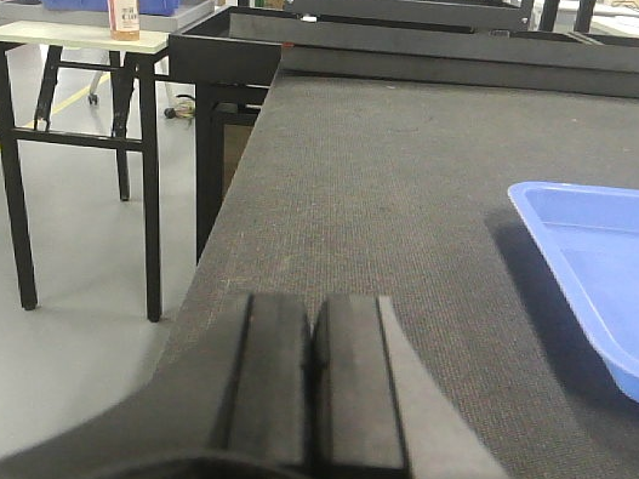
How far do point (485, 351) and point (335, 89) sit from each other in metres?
0.645

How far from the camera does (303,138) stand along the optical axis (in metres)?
0.703

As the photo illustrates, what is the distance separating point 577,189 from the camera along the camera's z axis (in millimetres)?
508

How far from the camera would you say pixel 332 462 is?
0.075m

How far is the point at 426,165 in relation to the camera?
63.6cm

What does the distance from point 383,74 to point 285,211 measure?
22.07 inches

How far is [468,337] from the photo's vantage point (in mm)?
364

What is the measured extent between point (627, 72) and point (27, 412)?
1.375 m

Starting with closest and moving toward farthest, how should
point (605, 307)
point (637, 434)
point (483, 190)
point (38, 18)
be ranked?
point (637, 434) < point (605, 307) < point (483, 190) < point (38, 18)

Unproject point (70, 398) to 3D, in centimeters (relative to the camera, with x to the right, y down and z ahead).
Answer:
(-57.6, 36.7, 140.6)

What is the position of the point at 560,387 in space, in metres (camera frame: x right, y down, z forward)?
(0.127, 0.078, 0.329)

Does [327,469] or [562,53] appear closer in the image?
[327,469]

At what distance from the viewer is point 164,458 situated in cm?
6.5

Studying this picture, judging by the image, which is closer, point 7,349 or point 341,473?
point 341,473

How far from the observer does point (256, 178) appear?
0.574 meters

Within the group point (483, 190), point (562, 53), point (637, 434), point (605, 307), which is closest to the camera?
point (637, 434)

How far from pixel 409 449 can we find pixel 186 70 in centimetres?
126.8

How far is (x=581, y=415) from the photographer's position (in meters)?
0.312

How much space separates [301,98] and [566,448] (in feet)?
2.187

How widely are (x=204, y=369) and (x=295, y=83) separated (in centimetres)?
91.3

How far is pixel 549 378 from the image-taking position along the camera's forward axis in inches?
13.19

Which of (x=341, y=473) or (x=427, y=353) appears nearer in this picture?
(x=341, y=473)

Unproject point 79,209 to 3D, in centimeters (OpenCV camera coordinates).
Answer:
(-86.2, -10.9, 213.8)
